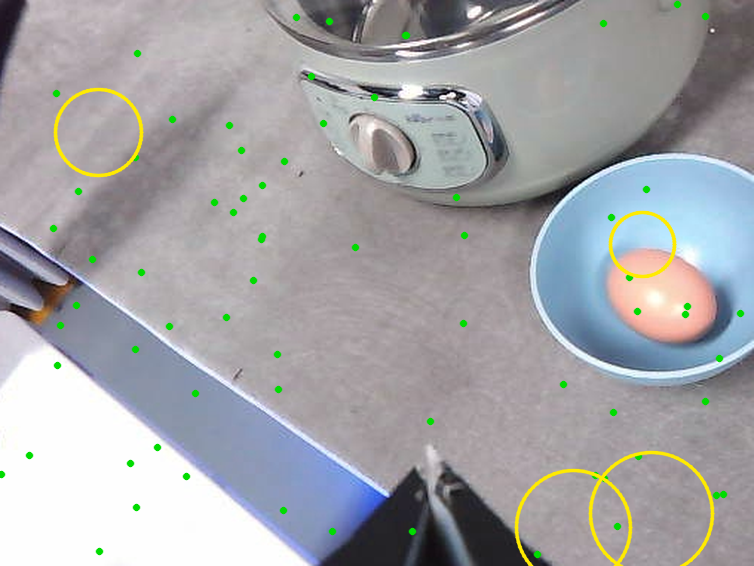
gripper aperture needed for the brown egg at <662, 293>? 6 cm.
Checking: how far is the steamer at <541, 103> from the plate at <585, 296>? 10 cm.
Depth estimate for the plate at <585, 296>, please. 36 cm.
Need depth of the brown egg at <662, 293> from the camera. 33 cm.
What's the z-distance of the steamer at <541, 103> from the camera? 33 cm.
